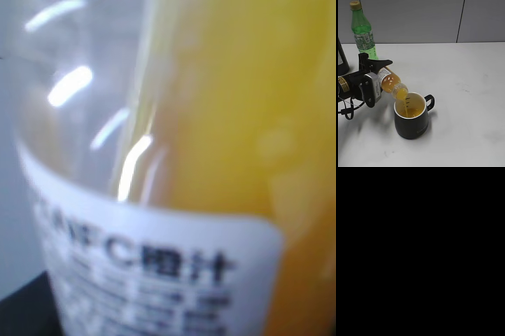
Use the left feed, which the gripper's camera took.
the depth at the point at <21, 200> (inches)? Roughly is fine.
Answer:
Approximately 17 inches
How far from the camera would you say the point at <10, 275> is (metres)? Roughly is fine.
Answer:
Approximately 0.40 metres
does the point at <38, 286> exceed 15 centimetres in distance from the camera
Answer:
No
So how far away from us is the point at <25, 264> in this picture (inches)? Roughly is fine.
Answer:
Approximately 16 inches
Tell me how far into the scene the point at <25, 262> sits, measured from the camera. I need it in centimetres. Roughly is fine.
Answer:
Approximately 40 centimetres
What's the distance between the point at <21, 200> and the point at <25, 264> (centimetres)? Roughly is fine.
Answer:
Approximately 7 centimetres
